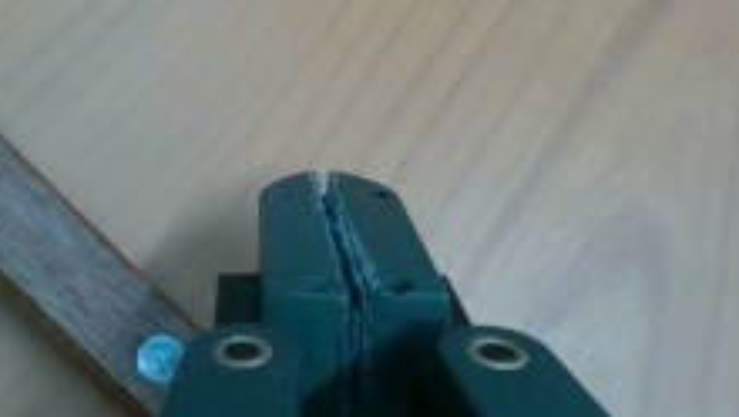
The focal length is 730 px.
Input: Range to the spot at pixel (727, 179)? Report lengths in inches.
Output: Roughly 6.1 inches.
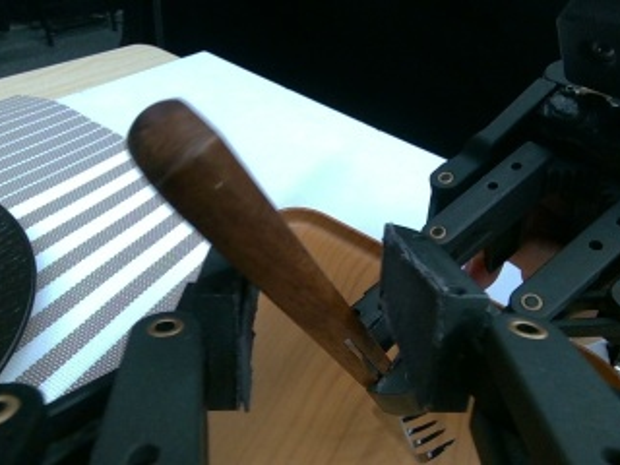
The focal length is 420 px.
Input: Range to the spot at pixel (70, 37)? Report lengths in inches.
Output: Roughly 81.5 inches.
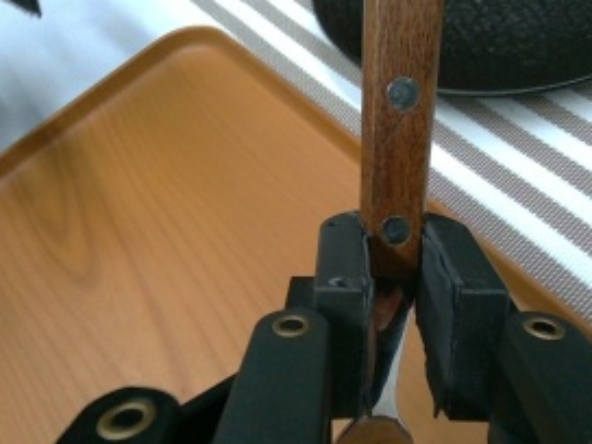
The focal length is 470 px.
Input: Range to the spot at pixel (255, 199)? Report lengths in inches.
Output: Roughly 9.6 inches.
